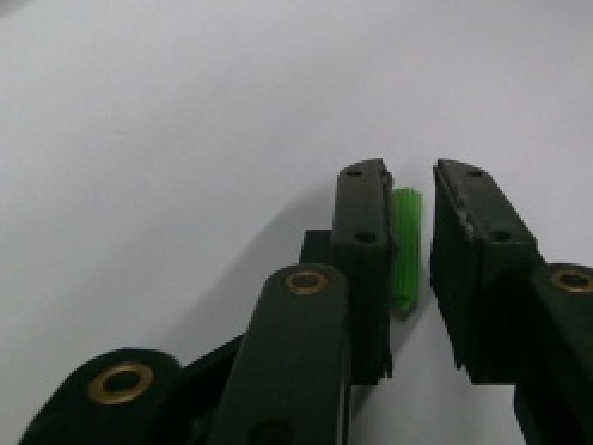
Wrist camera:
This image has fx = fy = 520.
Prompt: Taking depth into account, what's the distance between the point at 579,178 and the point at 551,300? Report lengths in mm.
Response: Roughly 76mm.

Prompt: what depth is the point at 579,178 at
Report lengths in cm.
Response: Maybe 12.5cm.

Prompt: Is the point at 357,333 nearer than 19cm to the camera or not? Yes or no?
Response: Yes

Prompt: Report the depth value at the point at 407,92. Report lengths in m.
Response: It's 0.128m away.

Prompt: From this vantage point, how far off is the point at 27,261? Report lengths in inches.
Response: That's 4.2in.

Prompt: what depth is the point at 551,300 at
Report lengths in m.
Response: 0.065m, roughly.

